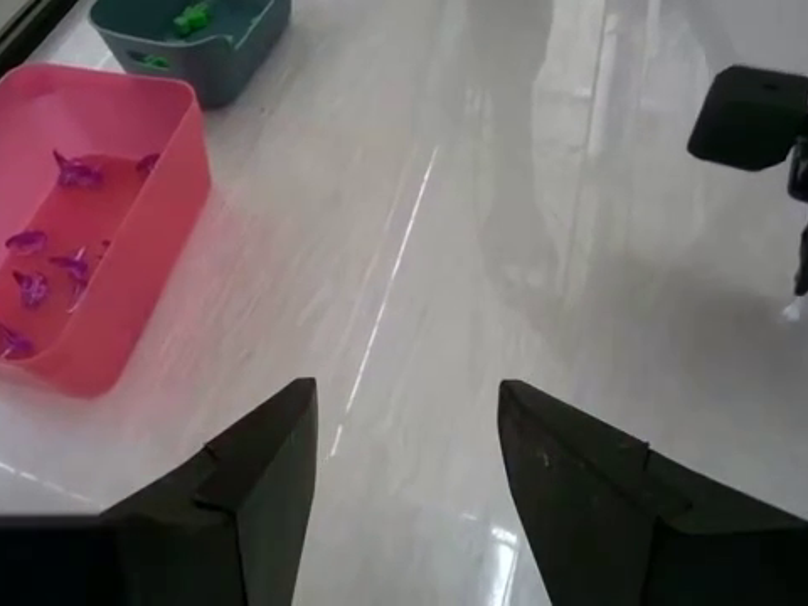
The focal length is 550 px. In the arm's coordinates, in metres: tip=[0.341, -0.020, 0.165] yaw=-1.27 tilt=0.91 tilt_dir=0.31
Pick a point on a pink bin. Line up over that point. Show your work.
Pink bin: at (19, 253)
Where the gripper would land: (390, 540)
Gap right in the picture ≈ -0.225 m
Gap up in the picture ≈ 0.166 m
Picture right, in the arm's axes = (cos(yaw), sin(yaw)) = (cos(-1.27), sin(-1.27)) = (0.296, -0.955)
Picture up, in the arm's axes = (-sin(yaw), cos(yaw)) = (0.955, 0.296)
Move = gap right × picture right + gap up × picture up = -0.225 × (0.296, -0.955) + 0.166 × (0.955, 0.296) = (0.092, 0.264) m
Target = tip + move = (0.341, -0.020) + (0.092, 0.264) = (0.433, 0.244) m
Distance to move = √(0.092² + 0.264²) = 0.280 m
Lined up before the move (within 0.02 m)? 0.280 ≥ 0.02, so no
